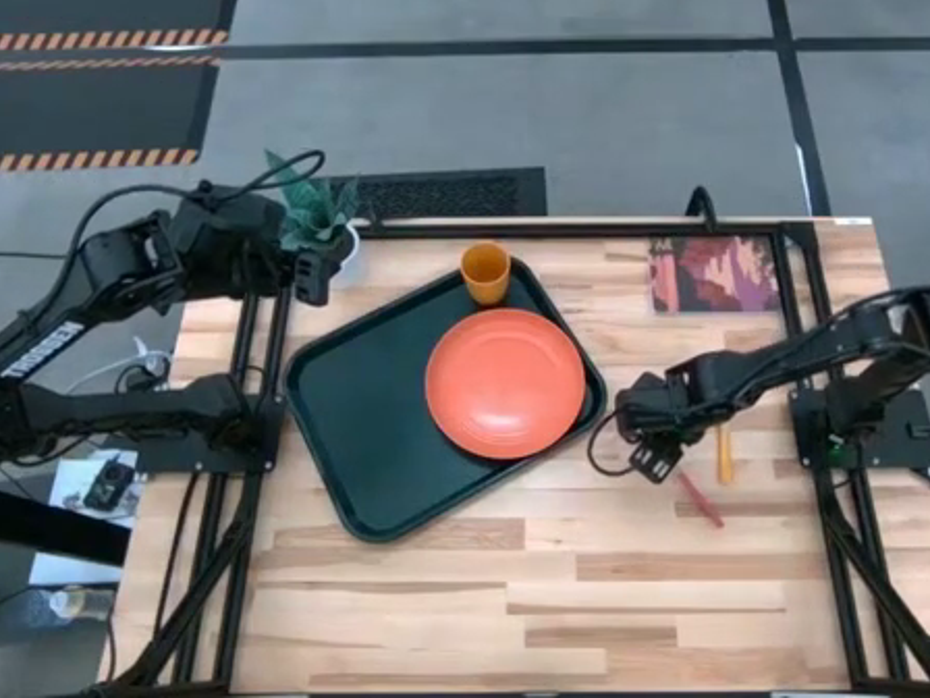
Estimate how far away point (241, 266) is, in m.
0.711
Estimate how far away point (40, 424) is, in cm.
72.0
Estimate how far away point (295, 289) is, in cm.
73.5
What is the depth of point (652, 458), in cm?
91.3
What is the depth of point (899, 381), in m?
0.782
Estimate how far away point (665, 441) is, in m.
0.928
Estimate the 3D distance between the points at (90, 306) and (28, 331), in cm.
7.7
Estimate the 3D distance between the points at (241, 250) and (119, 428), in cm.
30.5
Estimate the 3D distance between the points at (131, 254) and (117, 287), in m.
0.035
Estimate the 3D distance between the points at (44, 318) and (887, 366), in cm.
90.6
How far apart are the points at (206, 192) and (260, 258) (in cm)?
11.0
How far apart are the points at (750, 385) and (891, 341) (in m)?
0.150
